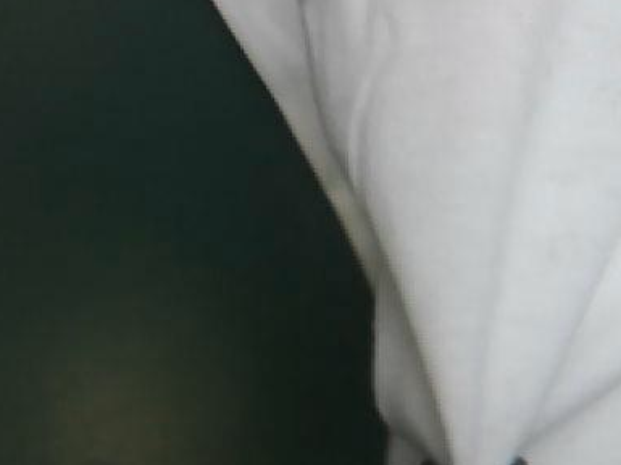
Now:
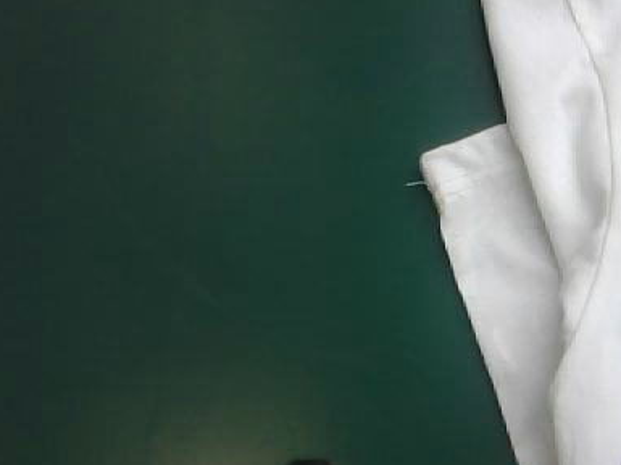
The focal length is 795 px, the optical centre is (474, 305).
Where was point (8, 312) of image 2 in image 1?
out of view
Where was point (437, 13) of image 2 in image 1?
out of view
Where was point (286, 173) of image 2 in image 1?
out of view
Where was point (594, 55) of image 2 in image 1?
out of view
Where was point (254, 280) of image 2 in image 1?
out of view
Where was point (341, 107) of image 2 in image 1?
out of view
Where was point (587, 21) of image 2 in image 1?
out of view
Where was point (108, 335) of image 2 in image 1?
out of view
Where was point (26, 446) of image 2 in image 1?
out of view
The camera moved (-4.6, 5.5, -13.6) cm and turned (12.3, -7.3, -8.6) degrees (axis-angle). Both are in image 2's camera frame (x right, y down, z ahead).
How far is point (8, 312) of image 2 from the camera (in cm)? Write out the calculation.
Match in image 1: out of view, so can't triangulate
Depth ≈ 36.2 cm
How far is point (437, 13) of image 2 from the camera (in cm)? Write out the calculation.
Match in image 1: out of view, so can't triangulate
Depth ≈ 36.7 cm
